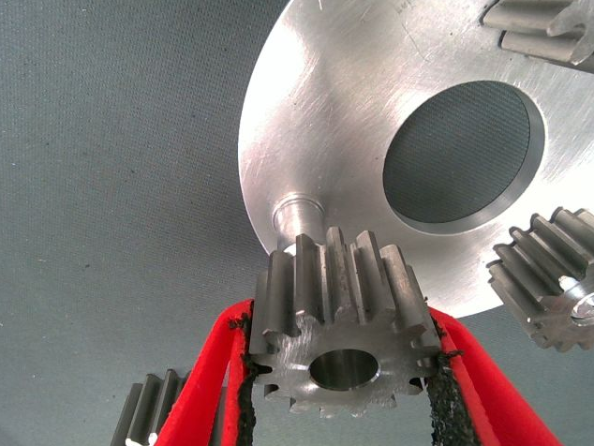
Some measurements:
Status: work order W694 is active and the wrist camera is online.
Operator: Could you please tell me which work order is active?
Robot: Work order W694.
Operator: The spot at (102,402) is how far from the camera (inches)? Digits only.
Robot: 7.0
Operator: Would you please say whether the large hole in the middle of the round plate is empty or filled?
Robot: The large hole in the plate is empty.
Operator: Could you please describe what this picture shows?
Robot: A gripper with red fingers holds a metal gear near a round silver plate with a large central hole, with other gears around it on a dark grey surface.
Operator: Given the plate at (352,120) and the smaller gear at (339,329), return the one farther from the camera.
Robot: plate
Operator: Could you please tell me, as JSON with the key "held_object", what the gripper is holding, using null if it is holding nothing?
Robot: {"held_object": "metal gear"}
